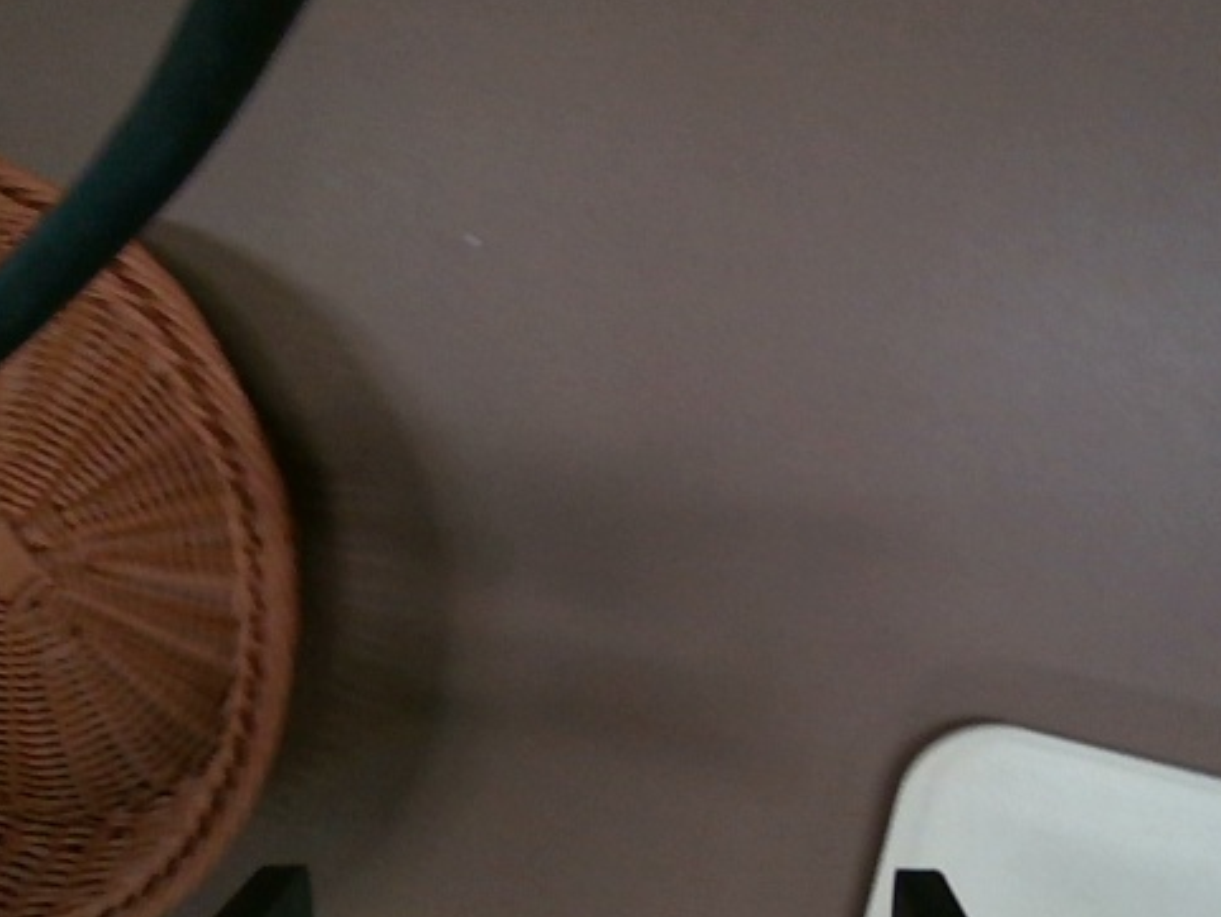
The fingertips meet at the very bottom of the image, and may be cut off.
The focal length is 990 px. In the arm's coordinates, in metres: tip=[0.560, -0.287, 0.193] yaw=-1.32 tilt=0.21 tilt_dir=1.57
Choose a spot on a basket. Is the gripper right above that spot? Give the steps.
Basket: pixel (46, 601)
Spot straight below the gripper: (753, 651)
Gap right in the image: about -0.273 m
Gap up in the image: about 0.016 m
Image right, in the arm's axes = (cos(yaw), sin(yaw)) = (cos(-1.32), sin(-1.32)) = (0.248, -0.969)
Image up, in the arm's axes = (-sin(yaw), cos(yaw)) = (0.969, 0.248)
Move = gap right * image right + gap up * image up = -0.273 * (0.248, -0.969) + 0.016 * (0.969, 0.248) = (-0.052, 0.269) m
New position = tip + move = (0.560, -0.287) + (-0.052, 0.269) = (0.508, -0.018) m
Distance to move = sqrt((-0.052)^2 + 0.269^2) = 0.274 m
Lined up (within 0.02 m)? 0.274 >= 0.02, so no
